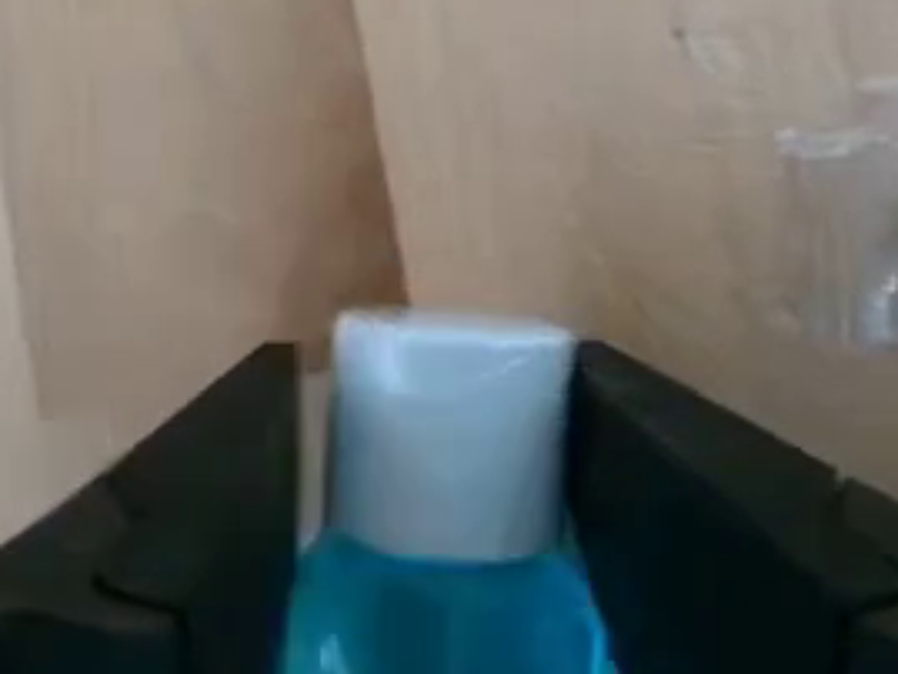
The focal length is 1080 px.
Input: How much is the width of the white cap at <449, 378>, in cm? Answer in a sentence.
Output: A gripper closing on the white cap at <449, 378> needs an opening of about 1.8 cm.
Input: From this vantage point, how far off is the white cap at <449, 378>, in cm? Answer in a sentence.
Output: The estimated depth of the white cap at <449, 378> from the camera is 8.4 cm.
